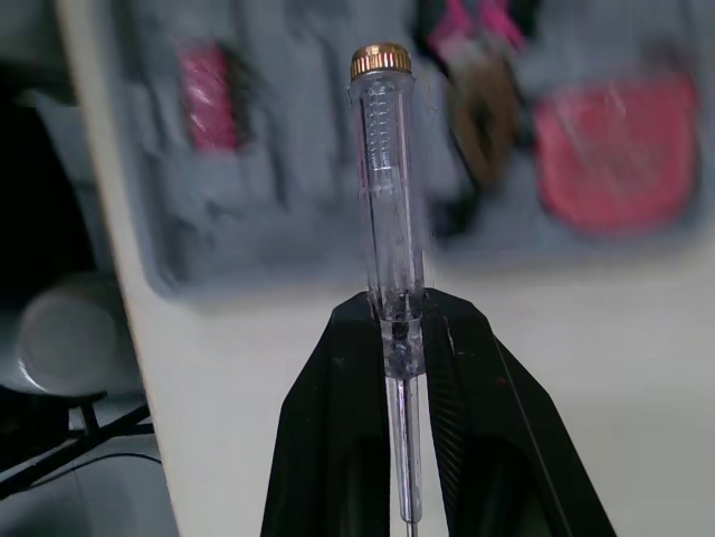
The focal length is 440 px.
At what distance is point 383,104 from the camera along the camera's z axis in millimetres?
93

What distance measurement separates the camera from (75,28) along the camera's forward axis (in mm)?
213

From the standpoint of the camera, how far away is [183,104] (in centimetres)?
19.9

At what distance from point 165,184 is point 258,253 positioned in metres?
0.056

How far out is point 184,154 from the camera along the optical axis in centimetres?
20.3

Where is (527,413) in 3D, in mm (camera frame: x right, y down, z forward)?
(24, 21, 62)

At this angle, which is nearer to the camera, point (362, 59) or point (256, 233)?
point (362, 59)

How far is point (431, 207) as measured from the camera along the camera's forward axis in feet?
0.616

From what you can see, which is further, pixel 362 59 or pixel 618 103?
pixel 618 103

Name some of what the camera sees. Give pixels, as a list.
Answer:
- clear screwdriver [383, 169]

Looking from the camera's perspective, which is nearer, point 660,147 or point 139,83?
point 660,147

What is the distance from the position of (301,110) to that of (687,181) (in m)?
0.159

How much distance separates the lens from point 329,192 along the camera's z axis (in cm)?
19.4

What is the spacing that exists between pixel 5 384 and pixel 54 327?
54 millimetres

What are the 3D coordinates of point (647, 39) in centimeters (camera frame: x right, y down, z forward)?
(11.3, -9.0, 17.0)

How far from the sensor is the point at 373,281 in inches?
3.82

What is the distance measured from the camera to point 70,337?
0.324m

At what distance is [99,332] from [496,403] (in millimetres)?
358
